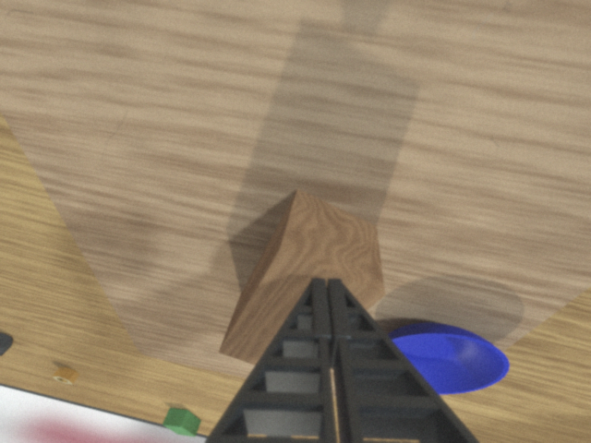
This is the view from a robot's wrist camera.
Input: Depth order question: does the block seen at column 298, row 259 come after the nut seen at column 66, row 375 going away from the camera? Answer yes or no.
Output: no
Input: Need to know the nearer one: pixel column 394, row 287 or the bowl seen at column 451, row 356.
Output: Going with pixel column 394, row 287.
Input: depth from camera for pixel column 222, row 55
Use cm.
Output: The depth is 10.5 cm.
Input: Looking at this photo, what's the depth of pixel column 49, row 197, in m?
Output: I'd estimate 0.171 m.
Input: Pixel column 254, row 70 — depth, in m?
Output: The depth is 0.106 m.
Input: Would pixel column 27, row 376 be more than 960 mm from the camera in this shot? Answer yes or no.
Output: no
